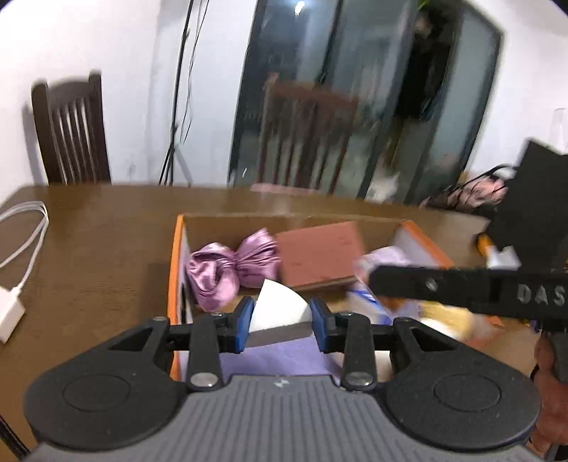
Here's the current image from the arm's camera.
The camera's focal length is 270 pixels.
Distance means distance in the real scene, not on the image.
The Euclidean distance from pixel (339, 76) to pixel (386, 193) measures 127.3 centimeters.
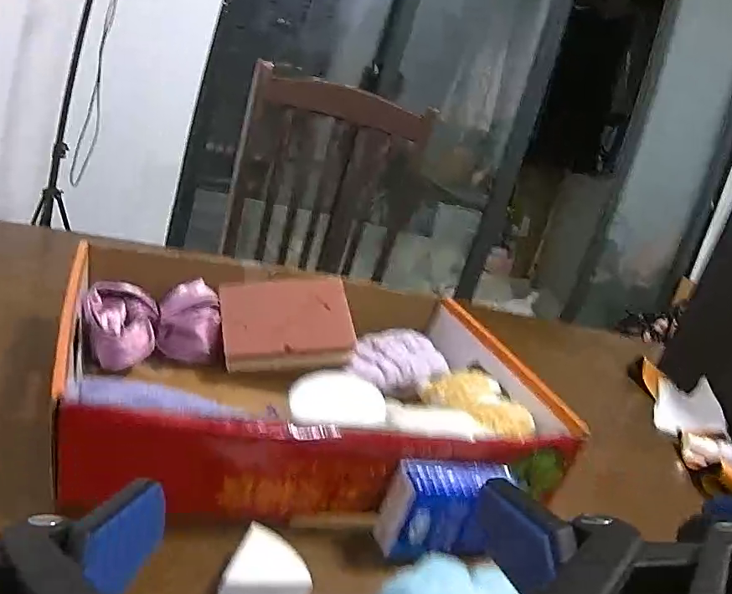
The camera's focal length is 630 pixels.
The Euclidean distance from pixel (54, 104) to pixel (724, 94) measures 275.7 centimeters.
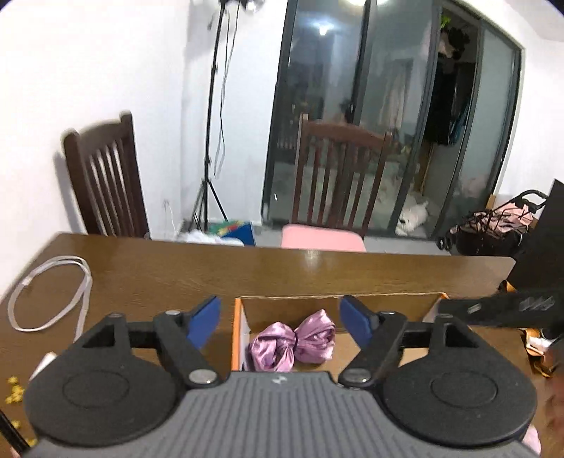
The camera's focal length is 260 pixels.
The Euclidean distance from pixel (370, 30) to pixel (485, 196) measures 196.8 centimeters.
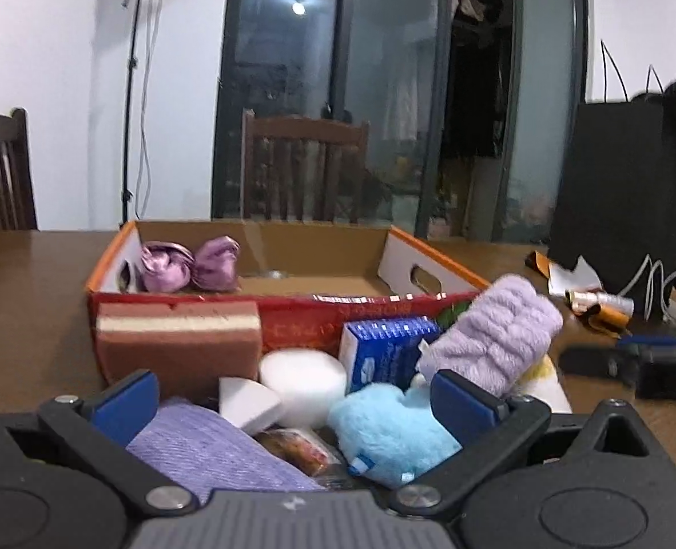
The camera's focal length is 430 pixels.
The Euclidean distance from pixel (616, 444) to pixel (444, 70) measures 242.4 centimeters.
